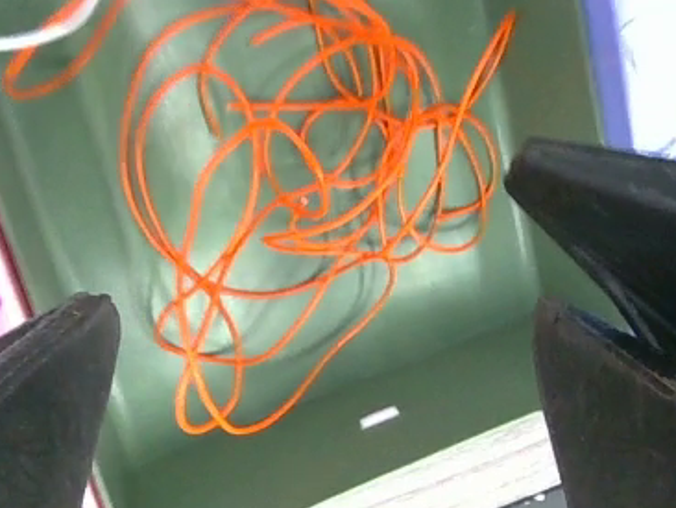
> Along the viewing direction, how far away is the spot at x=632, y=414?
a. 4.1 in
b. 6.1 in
a
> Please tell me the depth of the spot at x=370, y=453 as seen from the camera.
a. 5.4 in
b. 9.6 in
b
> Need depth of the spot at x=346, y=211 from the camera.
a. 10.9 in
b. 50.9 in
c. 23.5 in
a
